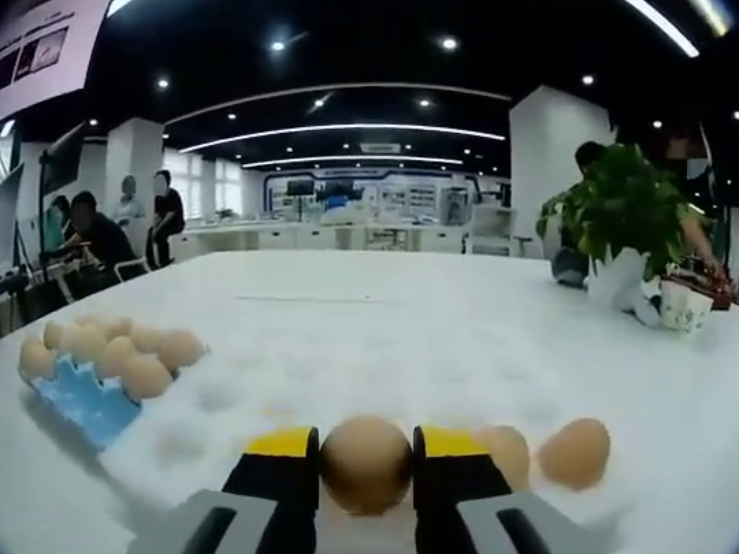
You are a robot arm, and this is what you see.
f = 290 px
Farther one, the egg at (367,463) or the white tray at (334,365)?
white tray
Distance from camera to the surface at (211,268): does it exceed 60 inches? Reply YES or NO.
NO
Distance of the surface at (377,238) from the lens? (Unit: inches) Just the number.
114.6
What's the z-distance of the surface at (442,467) from the camera? (Unit: inches) Just the number.
2.9
please estimate depth for the surface at (200,152)
(Unit: inches) Just the number.
196.5
Who's farther from the camera here, the surface at (571,133) or the surface at (409,292)?
surface at (571,133)
